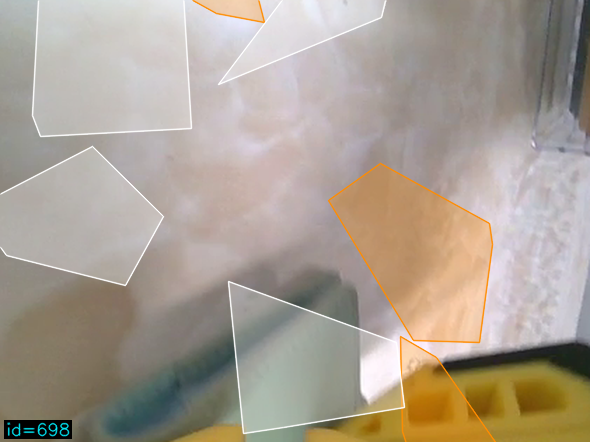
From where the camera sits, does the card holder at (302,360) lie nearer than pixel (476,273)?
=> Yes.
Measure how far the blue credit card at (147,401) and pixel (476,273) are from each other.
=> 199 millimetres.
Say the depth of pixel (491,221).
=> 266 millimetres.
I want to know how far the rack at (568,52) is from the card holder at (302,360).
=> 263 millimetres.
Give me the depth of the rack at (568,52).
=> 303 millimetres.
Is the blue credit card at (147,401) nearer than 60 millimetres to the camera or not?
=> No.
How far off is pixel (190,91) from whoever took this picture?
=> 100 millimetres.
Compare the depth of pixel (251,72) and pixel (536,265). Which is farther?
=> Pixel (536,265).
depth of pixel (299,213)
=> 135 millimetres.
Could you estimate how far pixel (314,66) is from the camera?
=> 130 millimetres.
